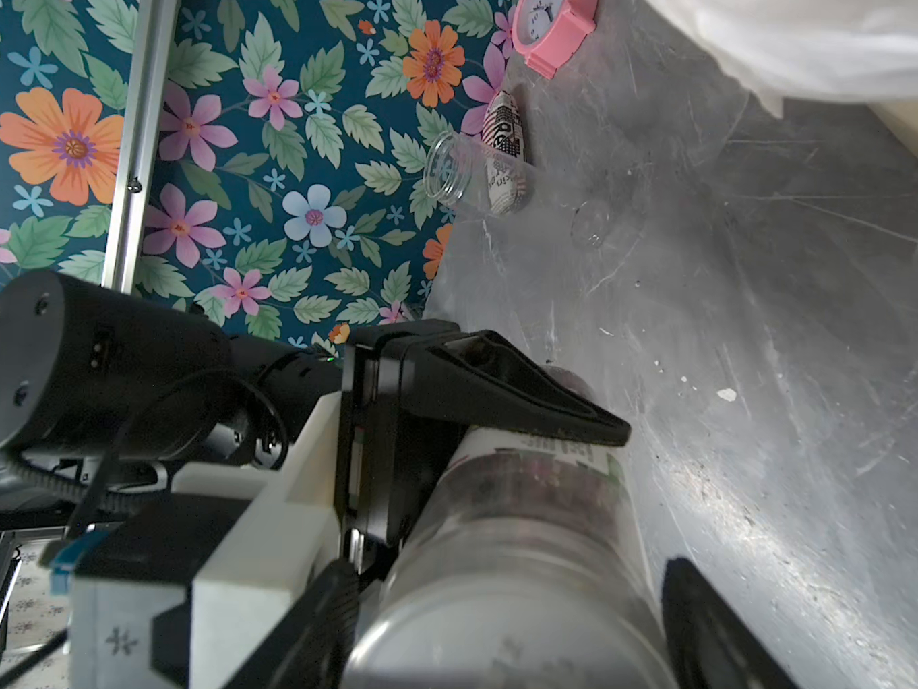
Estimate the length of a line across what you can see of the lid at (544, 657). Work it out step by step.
Actual size ≈ 5.3 cm
Edge pixels: (350, 657), (663, 657)
Apparent size = 663 − 350 = 313 px
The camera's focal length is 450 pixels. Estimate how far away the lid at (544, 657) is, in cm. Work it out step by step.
Distance from the camera = focal length × actual size ÷ apparent size = 450 × 5.3 ÷ 313 = 7.6 cm
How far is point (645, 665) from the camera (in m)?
0.07
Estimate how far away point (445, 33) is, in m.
0.64
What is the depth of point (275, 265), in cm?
67.7
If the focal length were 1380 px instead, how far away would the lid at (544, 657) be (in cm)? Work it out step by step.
Distance from the camera = focal length × actual size ÷ apparent size = 1380 × 5.3 ÷ 313 = 23.4 cm
